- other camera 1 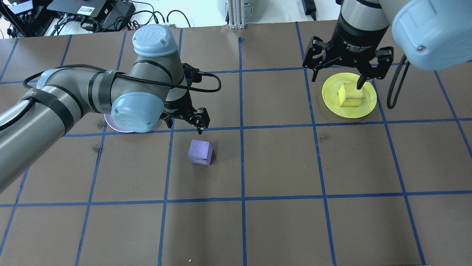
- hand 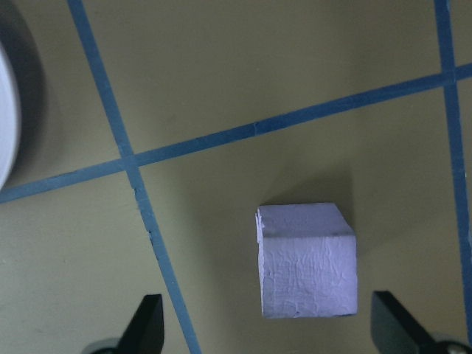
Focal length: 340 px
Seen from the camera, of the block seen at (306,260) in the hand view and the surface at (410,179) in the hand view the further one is the surface at (410,179) in the hand view.
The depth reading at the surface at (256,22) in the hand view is 23.2cm.
